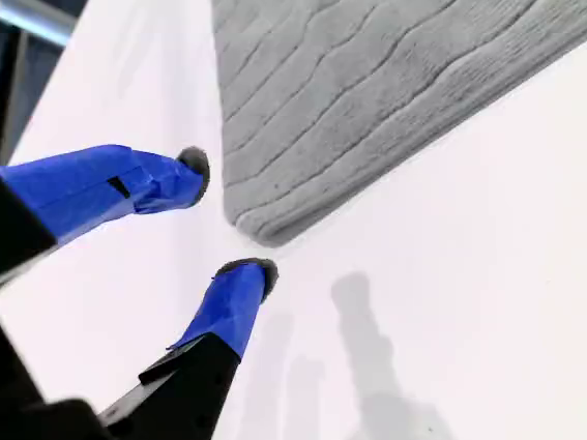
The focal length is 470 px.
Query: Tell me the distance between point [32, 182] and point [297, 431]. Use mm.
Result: Approx. 142 millimeters.
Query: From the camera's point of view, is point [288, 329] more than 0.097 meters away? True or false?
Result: True.
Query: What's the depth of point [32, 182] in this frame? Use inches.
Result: Approx. 3.1 inches.
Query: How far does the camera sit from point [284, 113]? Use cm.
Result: Approx. 22.9 centimeters.
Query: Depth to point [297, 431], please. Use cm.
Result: Approx. 18.2 centimeters.
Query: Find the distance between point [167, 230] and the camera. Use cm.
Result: Approx. 30.3 centimeters.
